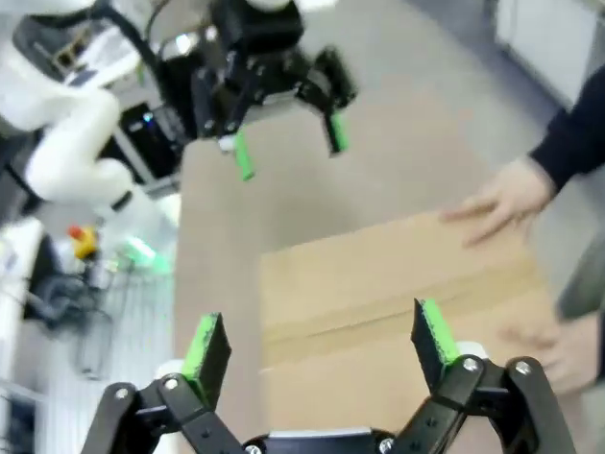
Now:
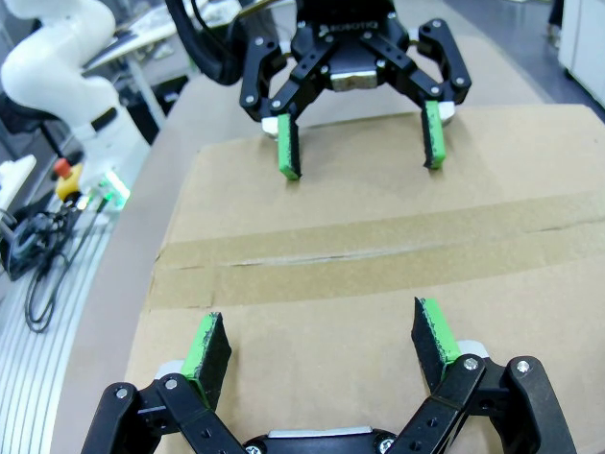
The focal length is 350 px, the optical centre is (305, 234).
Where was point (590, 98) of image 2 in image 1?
[528, 72]
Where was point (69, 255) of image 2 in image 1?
[109, 311]
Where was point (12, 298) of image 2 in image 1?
[59, 355]
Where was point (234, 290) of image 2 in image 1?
[312, 351]
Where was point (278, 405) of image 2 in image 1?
[348, 399]
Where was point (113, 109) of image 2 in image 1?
[129, 192]
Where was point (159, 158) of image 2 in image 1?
[187, 233]
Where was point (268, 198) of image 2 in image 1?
[313, 295]
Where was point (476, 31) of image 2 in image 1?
[414, 13]
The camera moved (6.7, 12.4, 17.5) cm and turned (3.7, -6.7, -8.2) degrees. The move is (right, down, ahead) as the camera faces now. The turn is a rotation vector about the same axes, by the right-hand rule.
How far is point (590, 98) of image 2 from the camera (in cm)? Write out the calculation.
Same point in image 1: (528, 72)
Lens distortion: too large to triangulate
Estimated depth ~ 165.0 cm
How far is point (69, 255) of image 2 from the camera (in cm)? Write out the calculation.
Same point in image 1: (109, 311)
Lens distortion: too large to triangulate
Estimated depth ~ 58.8 cm
